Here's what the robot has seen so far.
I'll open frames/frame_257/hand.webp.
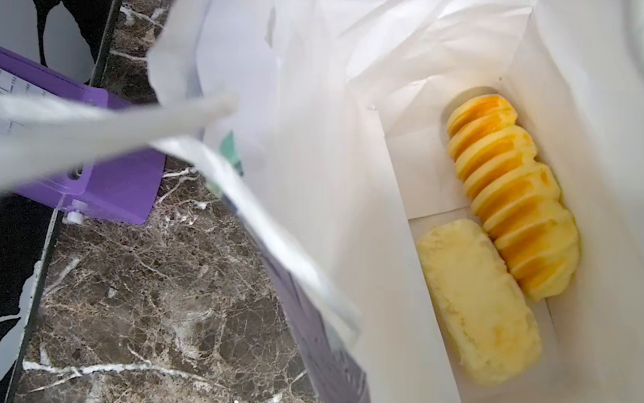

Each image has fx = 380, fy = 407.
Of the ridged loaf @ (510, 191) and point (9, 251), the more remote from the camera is point (9, 251).
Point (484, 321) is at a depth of 24 centimetres.
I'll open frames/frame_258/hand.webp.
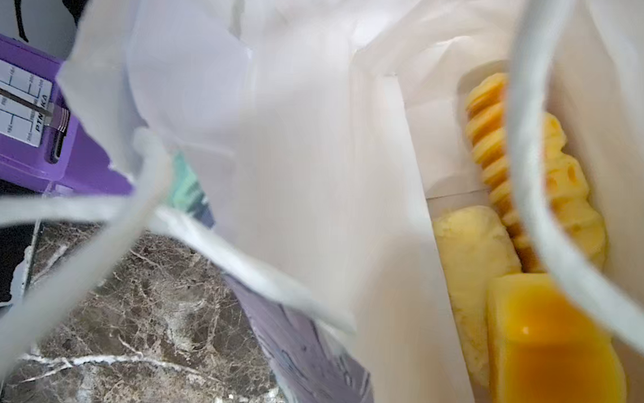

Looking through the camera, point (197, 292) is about 32 centimetres away.
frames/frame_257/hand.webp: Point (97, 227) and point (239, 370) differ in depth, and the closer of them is point (239, 370).
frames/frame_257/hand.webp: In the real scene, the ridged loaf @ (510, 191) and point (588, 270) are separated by 7 centimetres, point to point.
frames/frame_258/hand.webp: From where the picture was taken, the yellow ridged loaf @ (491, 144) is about 22 centimetres away.
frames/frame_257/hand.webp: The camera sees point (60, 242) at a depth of 37 centimetres.
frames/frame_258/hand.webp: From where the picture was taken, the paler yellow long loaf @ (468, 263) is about 21 centimetres away.
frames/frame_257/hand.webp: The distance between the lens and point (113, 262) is 36 centimetres.
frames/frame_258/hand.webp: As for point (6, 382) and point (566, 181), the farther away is point (6, 382).
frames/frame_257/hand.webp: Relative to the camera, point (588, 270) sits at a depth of 23 centimetres.
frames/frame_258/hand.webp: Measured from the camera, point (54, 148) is 29 centimetres away.
